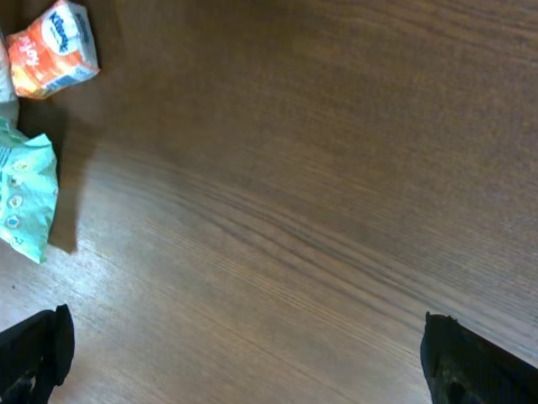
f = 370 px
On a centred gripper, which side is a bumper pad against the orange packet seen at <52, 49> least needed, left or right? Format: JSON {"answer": "right"}
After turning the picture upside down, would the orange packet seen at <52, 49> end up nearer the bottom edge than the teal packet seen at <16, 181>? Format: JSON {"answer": "yes"}
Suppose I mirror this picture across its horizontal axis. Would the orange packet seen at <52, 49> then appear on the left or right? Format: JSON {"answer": "left"}
